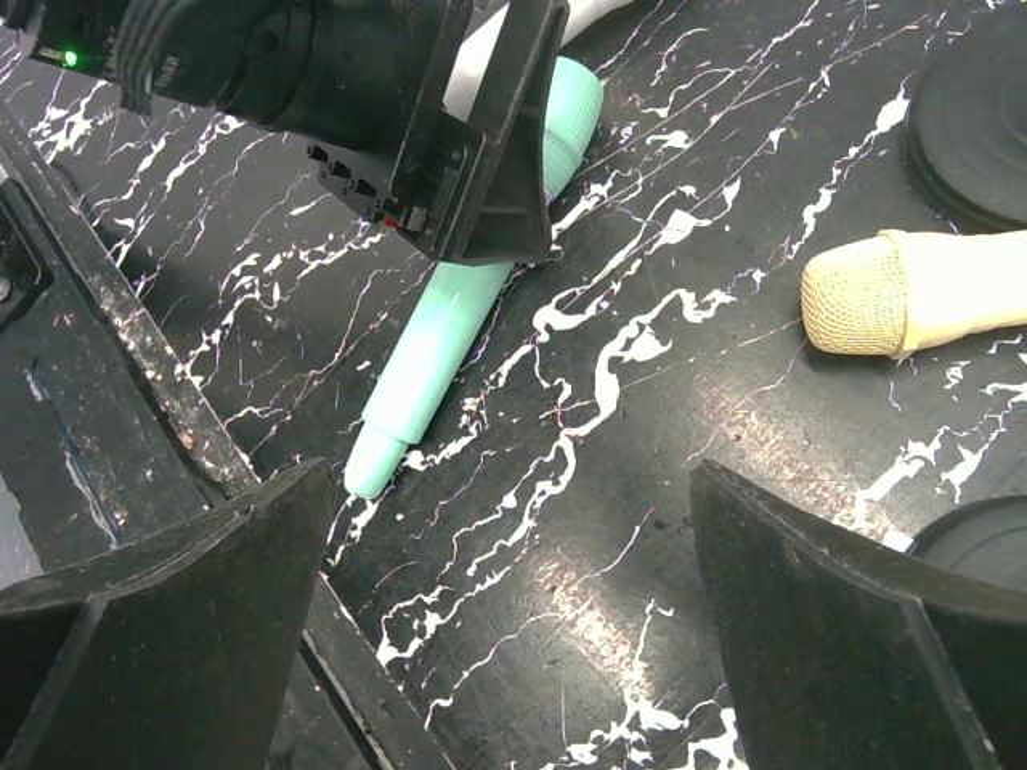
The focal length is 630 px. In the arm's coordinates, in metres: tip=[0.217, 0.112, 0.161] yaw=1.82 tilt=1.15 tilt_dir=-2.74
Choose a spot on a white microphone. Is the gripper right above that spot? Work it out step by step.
White microphone: at (896, 292)
Going straight down, the gripper lands at: (617, 517)
Error right in the image ~ 0.113 m
Error up in the image ~ 0.074 m
Image right, in the arm's axes = (cos(yaw), sin(yaw)) = (cos(1.82), sin(1.82)) = (-0.247, 0.969)
Image up, in the arm's axes = (-sin(yaw), cos(yaw)) = (-0.969, -0.247)
Move = error right * image right + error up * image up = 0.113 * (-0.247, 0.969) + 0.074 * (-0.969, -0.247) = (-0.100, 0.091) m
New position = tip + move = (0.217, 0.112) + (-0.100, 0.091) = (0.117, 0.203) m
Distance to move = sqrt((-0.100)**2 + 0.091**2) = 0.135 m
Lined up (within 0.02 m)? 0.135 >= 0.02, so no
